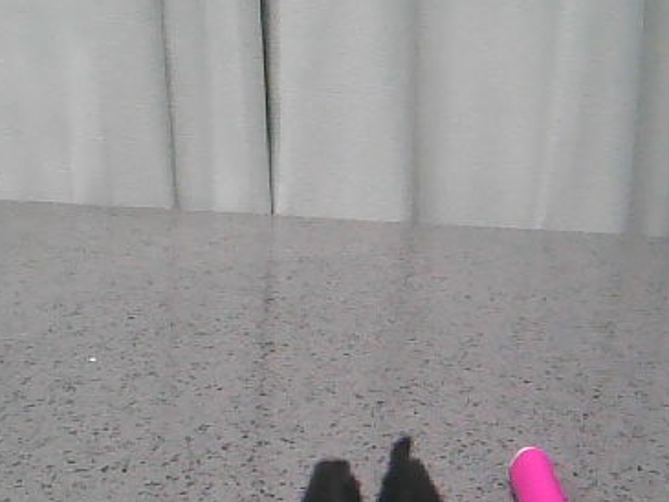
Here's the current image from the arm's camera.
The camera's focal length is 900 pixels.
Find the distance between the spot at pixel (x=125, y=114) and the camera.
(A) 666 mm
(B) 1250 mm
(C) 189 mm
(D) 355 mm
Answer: A
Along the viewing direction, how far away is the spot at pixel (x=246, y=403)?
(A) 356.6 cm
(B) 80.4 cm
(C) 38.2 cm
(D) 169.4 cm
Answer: C
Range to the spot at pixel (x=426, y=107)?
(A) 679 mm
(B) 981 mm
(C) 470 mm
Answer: A
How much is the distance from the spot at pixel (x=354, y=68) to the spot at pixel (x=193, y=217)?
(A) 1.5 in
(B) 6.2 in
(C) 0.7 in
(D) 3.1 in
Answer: B
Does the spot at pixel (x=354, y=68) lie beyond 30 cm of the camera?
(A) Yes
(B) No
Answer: A
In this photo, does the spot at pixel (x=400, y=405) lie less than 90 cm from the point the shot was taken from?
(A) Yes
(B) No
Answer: A
